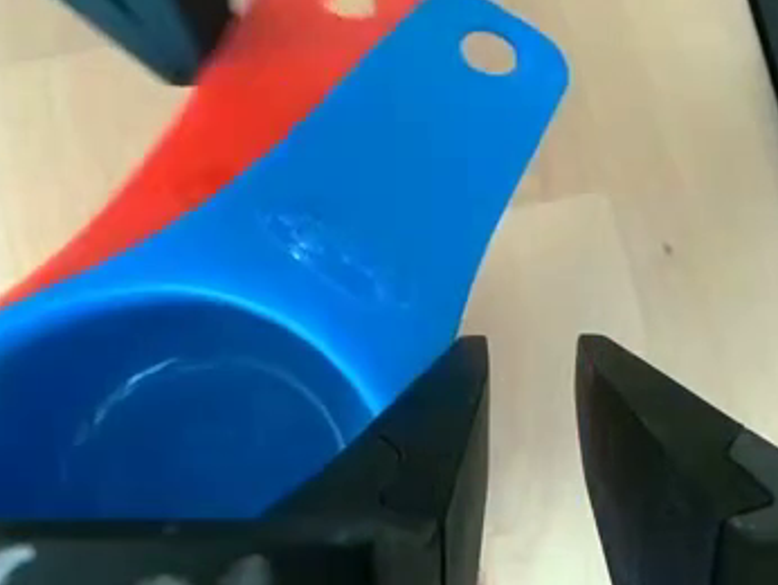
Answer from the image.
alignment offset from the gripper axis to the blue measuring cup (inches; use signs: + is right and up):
(-2.6, -0.6)
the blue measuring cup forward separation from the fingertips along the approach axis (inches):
0.7
